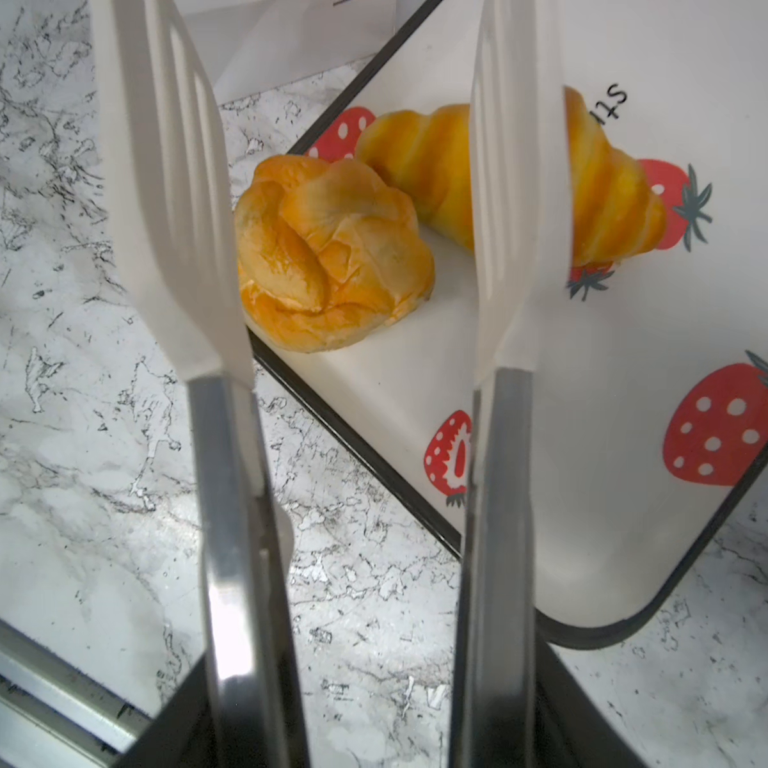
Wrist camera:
> Looking through the wrist camera, do I go up or down to face the croissant at [416, 148] head-on?
(1) down (2) up
2
> how much to nudge the hand left or right for the croissant at [416, 148]
right by 8 millimetres
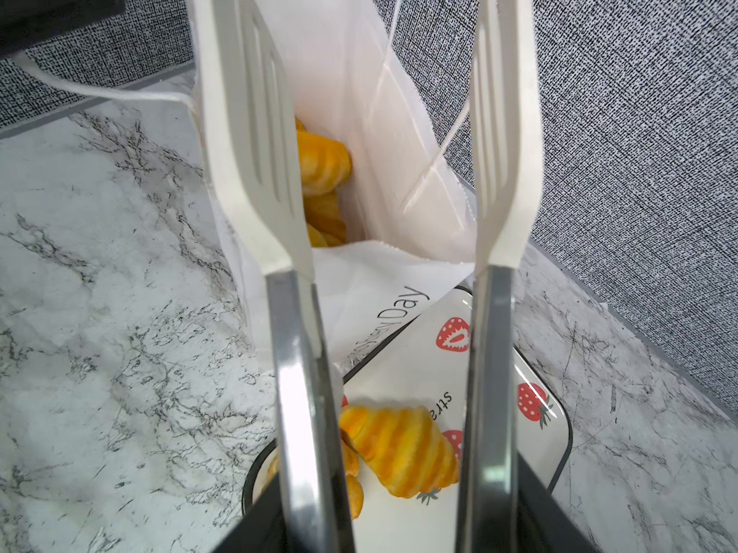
> how much to nudge the hand left or right for the croissant at [398, 440]
left by 18 millimetres
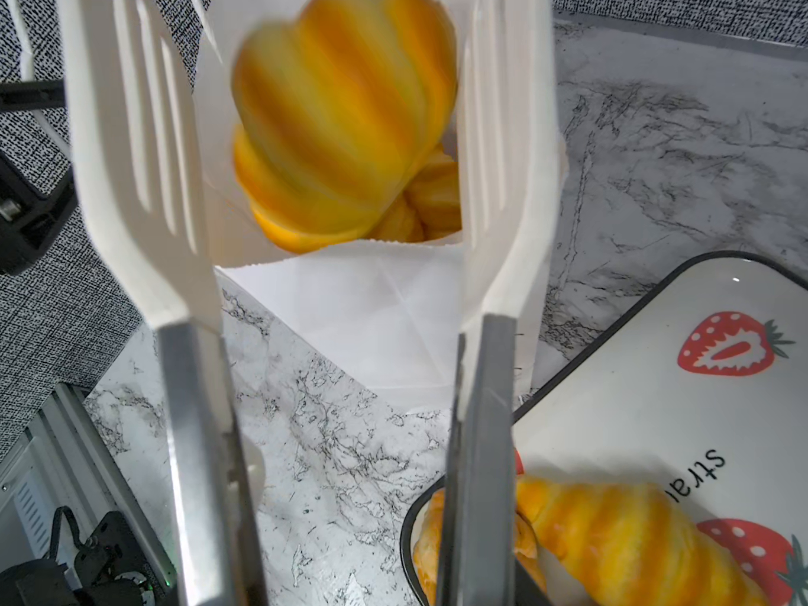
> how much to nudge the hand left or right for the strawberry-print tray at [744, 395]
(1) left by 268 millimetres (2) right by 268 millimetres
2
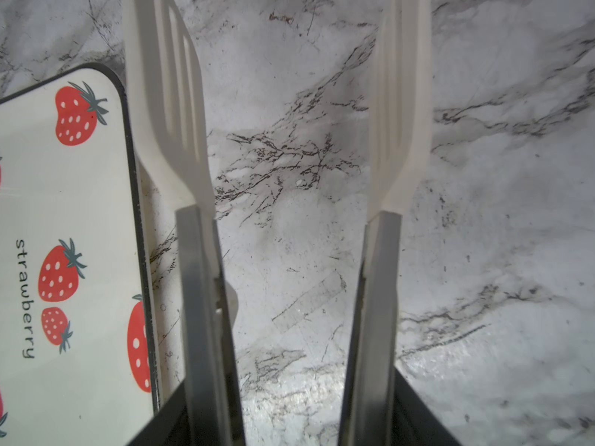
> how much to nudge the hand left or right for the strawberry-print tray at [52, 344]
(1) right by 235 millimetres (2) left by 235 millimetres
2
